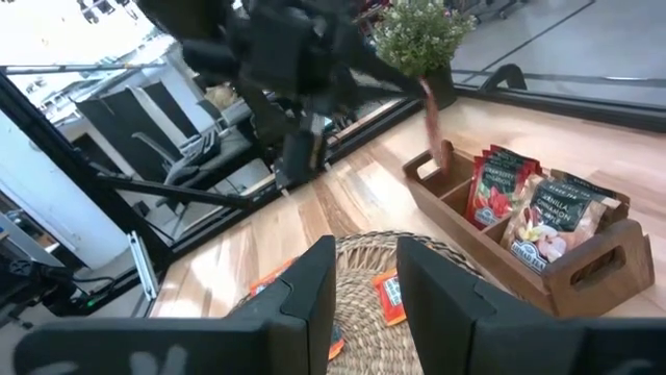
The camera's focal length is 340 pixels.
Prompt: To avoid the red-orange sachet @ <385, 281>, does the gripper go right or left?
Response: Left

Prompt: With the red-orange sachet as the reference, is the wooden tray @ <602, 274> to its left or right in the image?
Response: Right

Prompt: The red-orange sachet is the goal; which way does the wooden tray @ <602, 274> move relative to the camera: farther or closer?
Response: Farther

